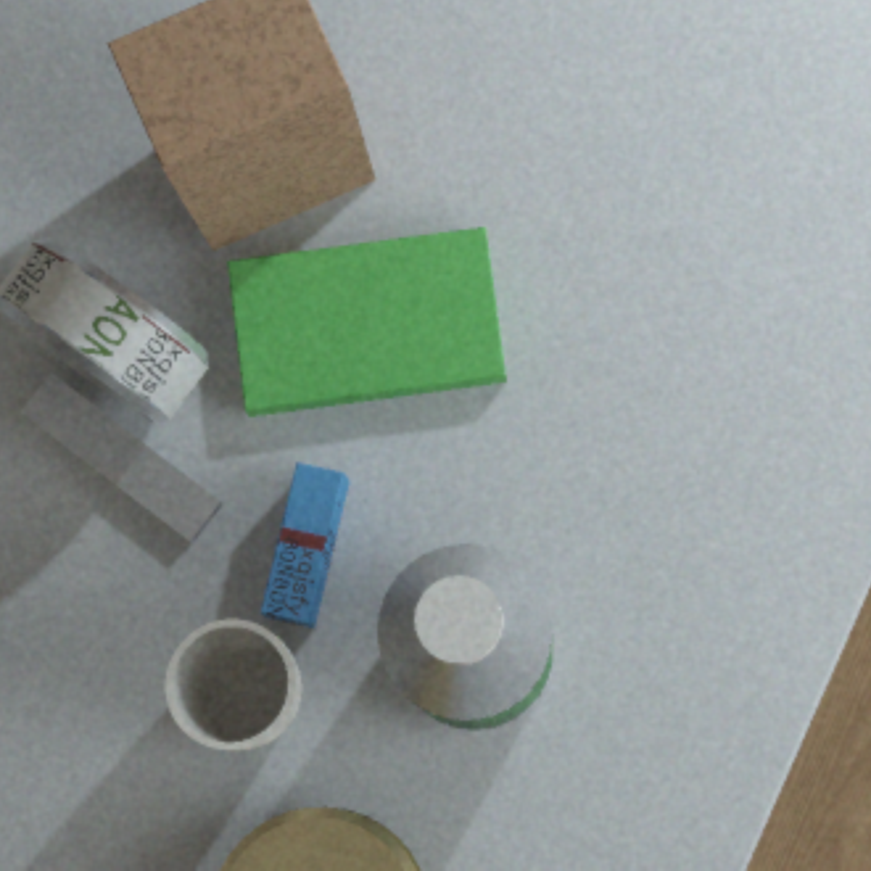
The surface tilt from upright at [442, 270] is 90°.
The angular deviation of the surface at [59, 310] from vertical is 79°.
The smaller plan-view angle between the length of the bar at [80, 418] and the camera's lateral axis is 38°.
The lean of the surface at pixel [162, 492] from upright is 90°.
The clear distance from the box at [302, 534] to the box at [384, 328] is 1.0 inches.
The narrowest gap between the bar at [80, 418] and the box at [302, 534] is 1.1 inches.
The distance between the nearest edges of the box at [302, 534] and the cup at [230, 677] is 0.3 inches.
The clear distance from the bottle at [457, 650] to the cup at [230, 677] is 1.4 inches.
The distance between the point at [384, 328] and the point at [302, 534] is 3.6 inches.
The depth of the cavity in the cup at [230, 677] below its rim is 2.3 inches.
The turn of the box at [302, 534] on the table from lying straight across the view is 77°.
